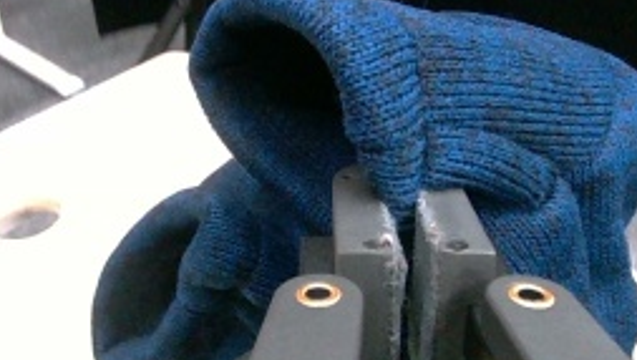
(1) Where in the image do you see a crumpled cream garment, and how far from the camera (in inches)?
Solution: crumpled cream garment not found
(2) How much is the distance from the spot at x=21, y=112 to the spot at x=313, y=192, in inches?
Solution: 63.1
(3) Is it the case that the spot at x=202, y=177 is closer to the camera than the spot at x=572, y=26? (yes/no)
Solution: yes
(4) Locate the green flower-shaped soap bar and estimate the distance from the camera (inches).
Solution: not found
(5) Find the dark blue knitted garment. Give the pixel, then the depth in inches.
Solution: x=464, y=124, 4.0 inches
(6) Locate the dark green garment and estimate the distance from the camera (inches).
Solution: not in view
